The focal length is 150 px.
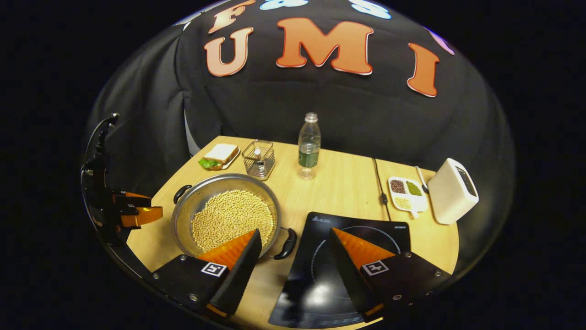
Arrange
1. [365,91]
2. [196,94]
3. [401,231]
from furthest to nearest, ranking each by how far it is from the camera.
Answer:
[196,94]
[365,91]
[401,231]

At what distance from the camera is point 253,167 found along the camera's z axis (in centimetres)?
47.3

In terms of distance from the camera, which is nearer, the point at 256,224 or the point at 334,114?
the point at 256,224

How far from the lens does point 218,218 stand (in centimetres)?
30.5

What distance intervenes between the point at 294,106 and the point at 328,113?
0.154 meters

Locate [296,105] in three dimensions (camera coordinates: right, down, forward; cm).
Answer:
(1.2, -30.8, 57.7)

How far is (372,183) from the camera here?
17.83 inches

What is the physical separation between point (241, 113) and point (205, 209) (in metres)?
0.581

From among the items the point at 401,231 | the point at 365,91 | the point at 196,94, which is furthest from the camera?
the point at 196,94

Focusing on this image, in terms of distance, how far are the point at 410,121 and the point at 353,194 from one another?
18.06 inches

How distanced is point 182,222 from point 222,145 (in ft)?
1.306

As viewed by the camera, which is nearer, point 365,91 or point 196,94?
point 365,91

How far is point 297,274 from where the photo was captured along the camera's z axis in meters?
0.205

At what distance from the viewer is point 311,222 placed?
1.018 ft

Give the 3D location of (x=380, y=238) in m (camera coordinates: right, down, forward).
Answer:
(0.197, 0.181, 0.255)

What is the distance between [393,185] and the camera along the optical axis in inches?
16.35

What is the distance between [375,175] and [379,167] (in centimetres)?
6.6

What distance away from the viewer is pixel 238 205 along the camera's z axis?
341 millimetres

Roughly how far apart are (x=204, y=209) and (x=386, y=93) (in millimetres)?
760

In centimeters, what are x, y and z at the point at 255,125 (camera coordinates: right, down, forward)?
(-20.0, -25.5, 71.8)

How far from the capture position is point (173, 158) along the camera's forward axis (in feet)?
2.326

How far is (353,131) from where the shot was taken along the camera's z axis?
0.589 metres

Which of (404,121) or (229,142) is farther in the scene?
(229,142)
